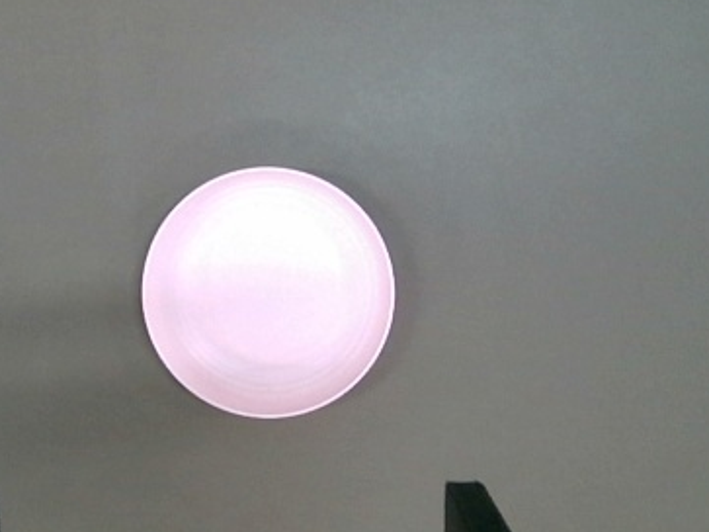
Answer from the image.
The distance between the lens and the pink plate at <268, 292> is 60.8 centimetres.
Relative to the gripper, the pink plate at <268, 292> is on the right.
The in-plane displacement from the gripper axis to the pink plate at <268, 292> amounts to 1.2 centimetres right and 4.8 centimetres down.
